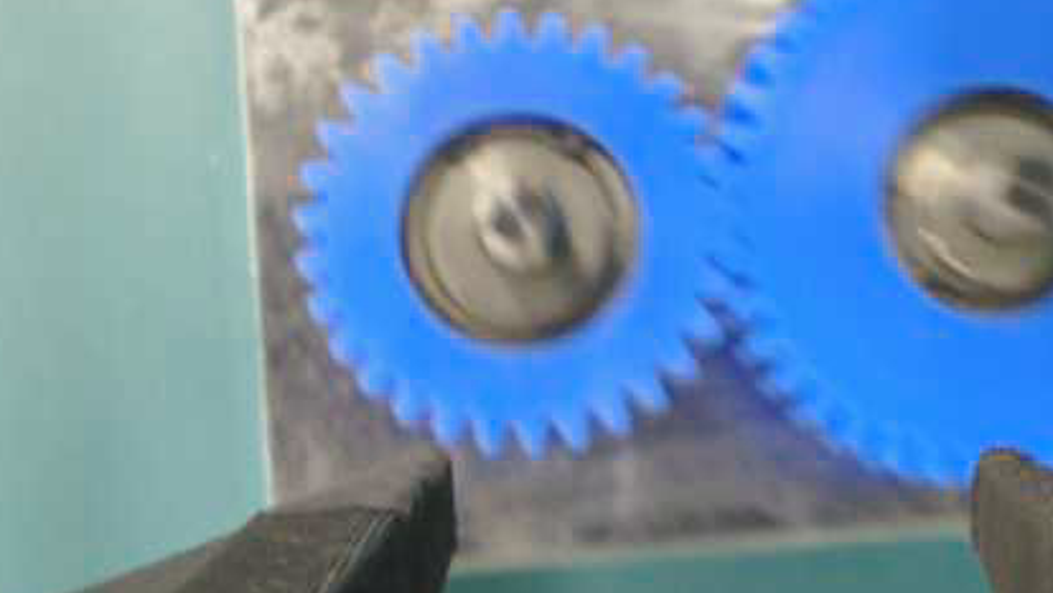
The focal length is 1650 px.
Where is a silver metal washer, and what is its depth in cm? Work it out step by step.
Position in the image: (995, 192)
Edges: (993, 92), (993, 306)
Size in the image = 306 − 92 = 214 px
Physical size ≈ 3.1 cm
Distance from the camera = focal length × physical size / size in the image = 1650 × 3.1 / 214 = 23.9 cm
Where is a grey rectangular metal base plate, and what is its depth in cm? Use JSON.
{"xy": [718, 469], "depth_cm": 27.9}
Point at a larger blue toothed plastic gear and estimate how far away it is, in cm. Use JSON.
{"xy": [916, 383], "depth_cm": 24.0}
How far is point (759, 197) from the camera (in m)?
0.24
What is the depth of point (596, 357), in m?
0.24
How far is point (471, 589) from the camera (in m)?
0.30
